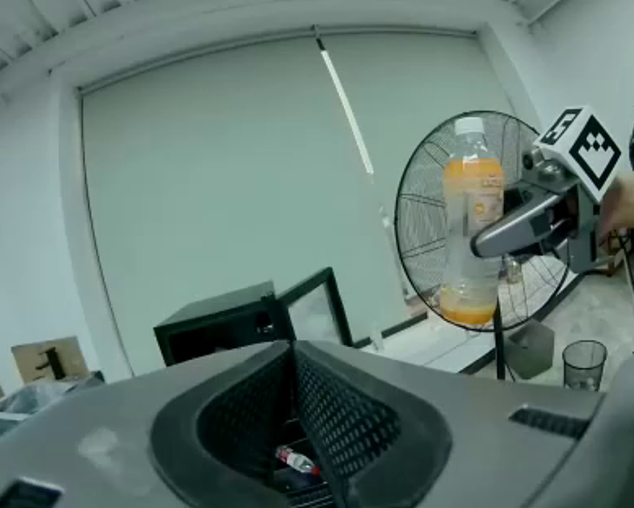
- Depth to the point at (364,56), please. Give it in m.
- 1.390 m
- depth from camera for the point at (193,129)
Give it in m.
- 1.174 m
- For the point at (149,214) and the point at (375,310), which is farther from the camera?
- the point at (375,310)
- Tell me the distance between the point at (364,56) and the point at (297,67). Give it in m.
- 0.508 m
- how about the point at (131,165), is it farther than 0.5 m from the camera
Answer yes or no.
- yes
- How far do you reckon the point at (375,310) is from the point at (193,129), in m?
- 1.496 m
